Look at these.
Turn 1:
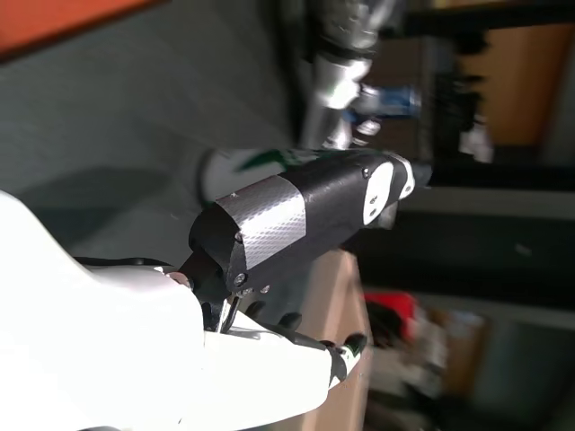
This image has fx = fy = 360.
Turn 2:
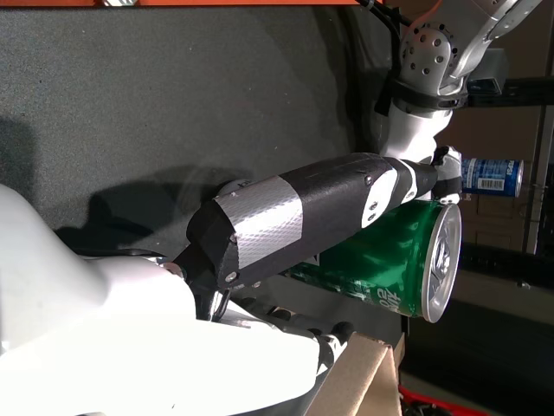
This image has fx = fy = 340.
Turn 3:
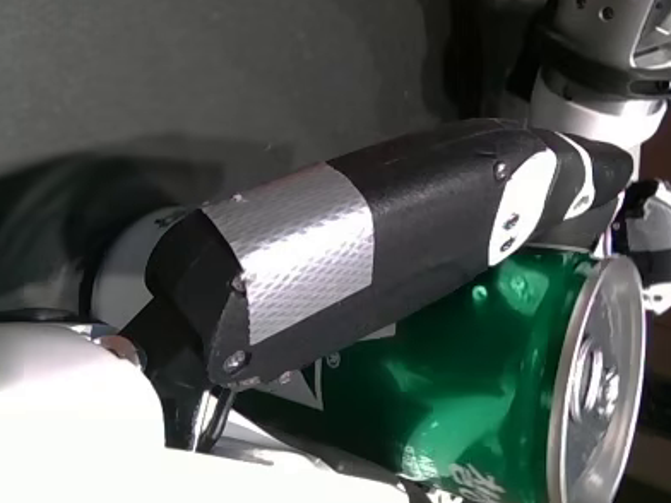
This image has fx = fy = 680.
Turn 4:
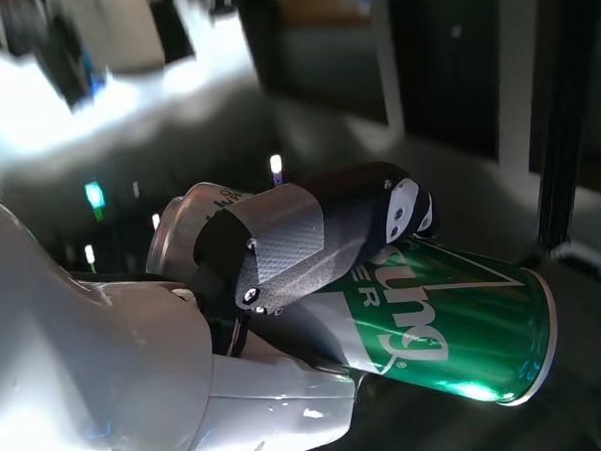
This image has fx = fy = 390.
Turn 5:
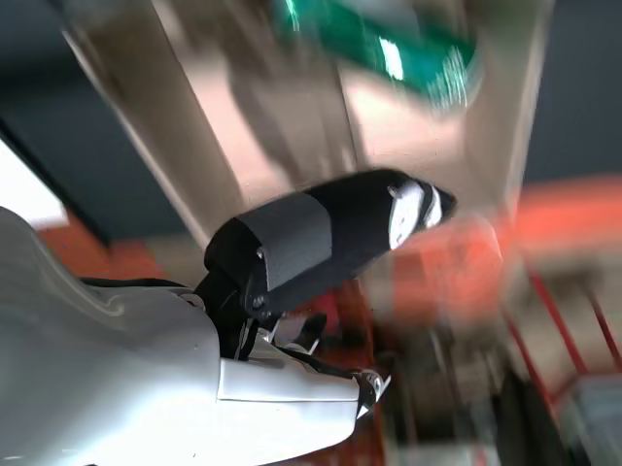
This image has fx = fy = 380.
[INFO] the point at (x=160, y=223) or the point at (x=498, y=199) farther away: point at (x=160, y=223)
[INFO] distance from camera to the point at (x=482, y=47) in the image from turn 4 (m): 2.55
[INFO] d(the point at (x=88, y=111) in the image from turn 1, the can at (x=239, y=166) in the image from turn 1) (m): 0.10
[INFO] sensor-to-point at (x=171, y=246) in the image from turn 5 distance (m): 0.42
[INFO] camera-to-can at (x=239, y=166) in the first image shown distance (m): 0.25
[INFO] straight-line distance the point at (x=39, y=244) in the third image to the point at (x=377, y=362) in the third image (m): 0.10
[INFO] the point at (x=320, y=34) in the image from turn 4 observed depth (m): 3.95
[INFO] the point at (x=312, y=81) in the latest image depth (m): 0.29
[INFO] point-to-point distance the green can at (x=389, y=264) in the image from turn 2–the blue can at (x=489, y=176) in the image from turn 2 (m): 0.40
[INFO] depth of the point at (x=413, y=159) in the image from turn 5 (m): 0.34
